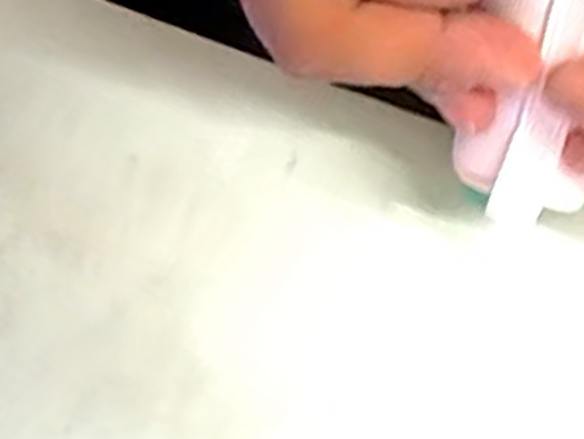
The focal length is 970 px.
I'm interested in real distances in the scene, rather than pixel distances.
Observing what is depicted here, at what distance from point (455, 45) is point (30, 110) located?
0.16 metres

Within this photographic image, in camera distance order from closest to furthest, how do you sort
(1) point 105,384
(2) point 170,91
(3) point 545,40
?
(3) point 545,40
(1) point 105,384
(2) point 170,91

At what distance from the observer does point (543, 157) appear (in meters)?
0.23

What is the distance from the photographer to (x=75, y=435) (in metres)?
0.27

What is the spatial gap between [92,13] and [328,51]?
0.14 m

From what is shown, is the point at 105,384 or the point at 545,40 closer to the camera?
the point at 545,40

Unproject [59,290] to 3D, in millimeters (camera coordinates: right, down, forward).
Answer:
(-68, 21, 288)

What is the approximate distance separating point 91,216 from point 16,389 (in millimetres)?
54

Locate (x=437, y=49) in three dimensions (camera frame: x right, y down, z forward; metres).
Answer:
(0.032, -0.038, 0.211)

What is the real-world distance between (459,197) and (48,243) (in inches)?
4.91

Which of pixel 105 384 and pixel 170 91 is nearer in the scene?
pixel 105 384

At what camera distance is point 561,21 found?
0.22 m

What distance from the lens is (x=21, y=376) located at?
278 mm

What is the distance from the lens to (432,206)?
11.60 inches

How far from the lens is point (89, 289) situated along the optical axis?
28.9cm

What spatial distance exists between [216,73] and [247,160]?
0.03 meters

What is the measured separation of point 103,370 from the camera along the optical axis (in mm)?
281

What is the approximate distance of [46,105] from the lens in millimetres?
311

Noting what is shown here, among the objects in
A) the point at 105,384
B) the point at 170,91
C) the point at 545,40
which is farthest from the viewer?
the point at 170,91

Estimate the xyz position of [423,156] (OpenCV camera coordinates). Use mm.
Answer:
(41, -20, 301)

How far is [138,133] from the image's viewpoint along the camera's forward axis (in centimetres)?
30.4

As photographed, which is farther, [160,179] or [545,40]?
[160,179]

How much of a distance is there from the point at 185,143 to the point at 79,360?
0.238 ft
